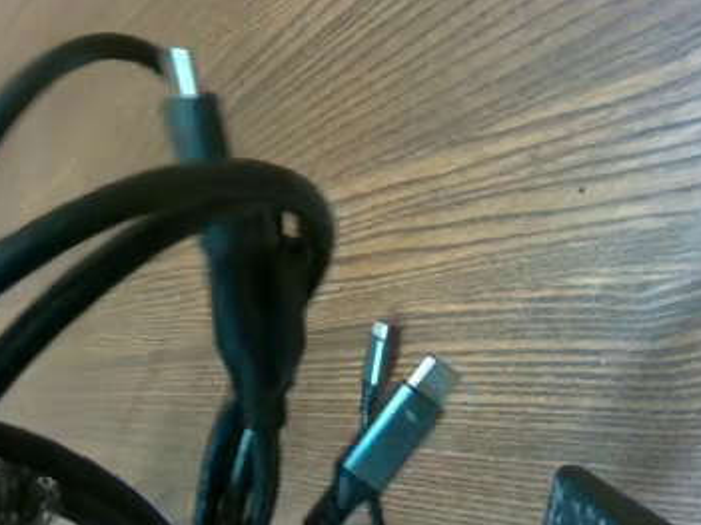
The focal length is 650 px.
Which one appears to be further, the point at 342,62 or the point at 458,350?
the point at 342,62

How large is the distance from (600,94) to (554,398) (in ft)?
0.37

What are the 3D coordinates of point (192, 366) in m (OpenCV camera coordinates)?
(-0.102, 0.067, 0.414)

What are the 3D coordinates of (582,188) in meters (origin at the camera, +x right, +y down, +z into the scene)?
(0.084, -0.027, 0.244)

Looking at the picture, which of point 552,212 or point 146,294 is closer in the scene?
point 552,212

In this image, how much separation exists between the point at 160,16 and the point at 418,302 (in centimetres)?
34.2

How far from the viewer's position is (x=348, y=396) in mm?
315

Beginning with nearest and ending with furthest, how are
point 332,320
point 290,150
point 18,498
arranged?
1. point 18,498
2. point 332,320
3. point 290,150

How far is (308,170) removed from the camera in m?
0.35

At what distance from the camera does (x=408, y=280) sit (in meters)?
0.30

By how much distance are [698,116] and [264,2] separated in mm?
269

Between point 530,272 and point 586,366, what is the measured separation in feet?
0.13

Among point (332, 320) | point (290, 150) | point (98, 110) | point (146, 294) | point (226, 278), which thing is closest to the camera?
point (226, 278)

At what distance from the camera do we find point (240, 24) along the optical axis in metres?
0.41

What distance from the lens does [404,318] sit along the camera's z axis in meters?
0.30

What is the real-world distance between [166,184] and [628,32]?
20.2 centimetres

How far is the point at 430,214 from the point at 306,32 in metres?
0.14

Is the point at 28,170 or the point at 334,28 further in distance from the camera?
the point at 28,170

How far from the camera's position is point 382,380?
0.30m

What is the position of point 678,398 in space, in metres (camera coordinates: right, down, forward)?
(0.104, 0.043, 0.215)

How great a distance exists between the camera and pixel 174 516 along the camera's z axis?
16.23 inches

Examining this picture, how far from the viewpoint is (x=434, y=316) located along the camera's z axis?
28.4 centimetres

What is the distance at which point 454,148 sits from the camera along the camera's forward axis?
0.29 m
